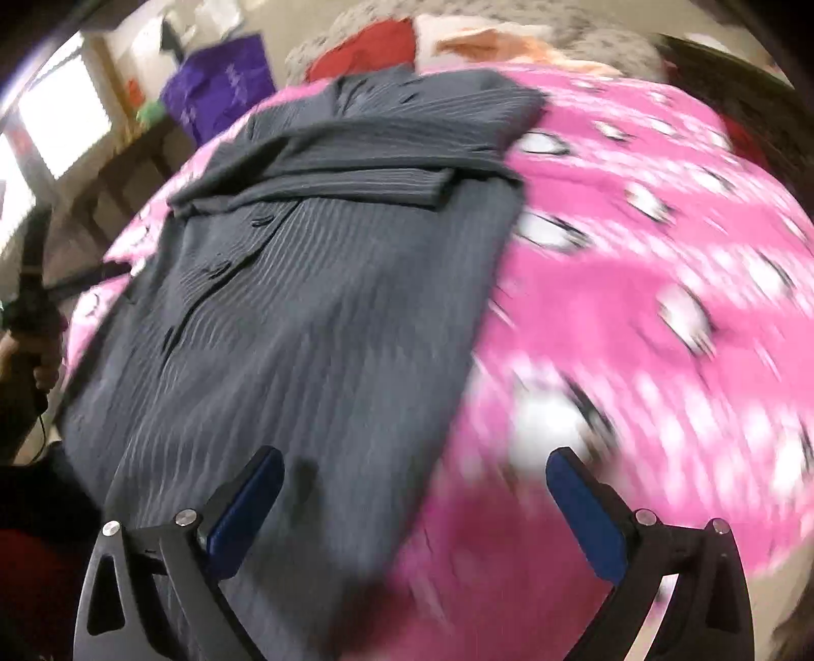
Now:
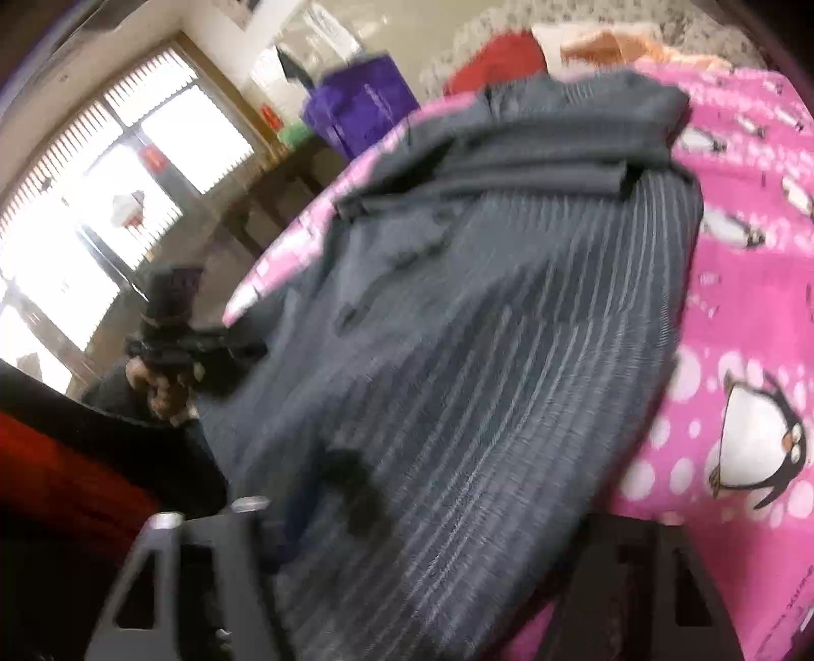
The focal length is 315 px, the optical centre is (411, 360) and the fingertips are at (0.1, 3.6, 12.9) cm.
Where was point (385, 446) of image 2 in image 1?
[210, 482]
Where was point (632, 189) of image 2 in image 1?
[450, 198]
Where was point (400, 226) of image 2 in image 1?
[223, 231]
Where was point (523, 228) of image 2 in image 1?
[332, 242]
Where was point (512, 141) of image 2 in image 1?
[344, 141]
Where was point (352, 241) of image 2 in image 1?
[183, 243]
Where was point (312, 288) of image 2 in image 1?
[146, 293]
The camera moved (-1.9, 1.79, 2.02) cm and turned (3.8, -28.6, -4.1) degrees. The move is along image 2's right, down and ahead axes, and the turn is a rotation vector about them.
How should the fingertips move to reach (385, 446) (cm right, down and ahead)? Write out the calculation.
In image 1: (210, 482)
Lens distortion: too large to triangulate
Depth by eye ≈ 12.7 cm
Right of the camera = (x − centre x) × depth / focal length = (385 − 411) × 12.7 / 315 = -1.0 cm
Down from the camera = (y − centre y) × depth / focal length = (446 − 360) × 12.7 / 315 = 3.5 cm
Offset = (right, down, depth) − fingertips = (-1.0, 3.5, 12.7) − (0.1, 3.6, 12.9) = (-1.1, -0.1, -0.2) cm
Would the fingertips close on that exact spot? yes
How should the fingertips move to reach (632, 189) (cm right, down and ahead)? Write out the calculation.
In image 1: (450, 198)
Lens distortion: too large to triangulate
Depth by eye ≈ 14.5 cm
Right of the camera ≈ 14.4 cm
Down from the camera ≈ -11.2 cm
Offset = (right, down, depth) − fingertips = (14.4, -11.2, 14.5) − (0.1, 3.6, 12.9) = (14.3, -14.8, 1.6) cm
Would the fingertips close on that exact spot? no
